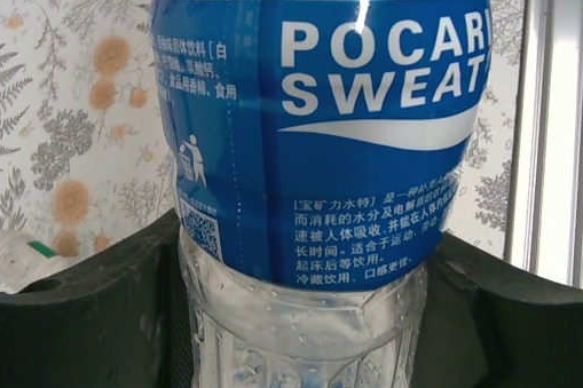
The bottle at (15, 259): which way does the blue Pocari Sweat label have to move to get there, right or left?
A) left B) right
-> A
Image-space vertical direction needed to move the blue Pocari Sweat label onto the bottle: up or down?
A) down B) up
-> A
Seen from the camera, does the bottle have to move closer or farther to get over to the blue Pocari Sweat label?
A) farther B) closer
-> B
